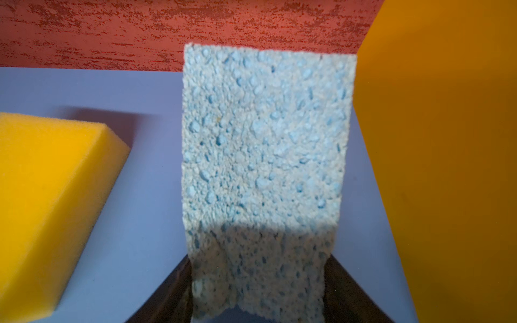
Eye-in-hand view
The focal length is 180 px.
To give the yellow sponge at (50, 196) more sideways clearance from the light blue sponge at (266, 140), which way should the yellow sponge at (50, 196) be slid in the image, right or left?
left

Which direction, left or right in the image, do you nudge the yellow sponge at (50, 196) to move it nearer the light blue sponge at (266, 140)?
right

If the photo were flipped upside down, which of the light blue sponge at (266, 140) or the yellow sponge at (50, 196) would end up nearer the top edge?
the yellow sponge

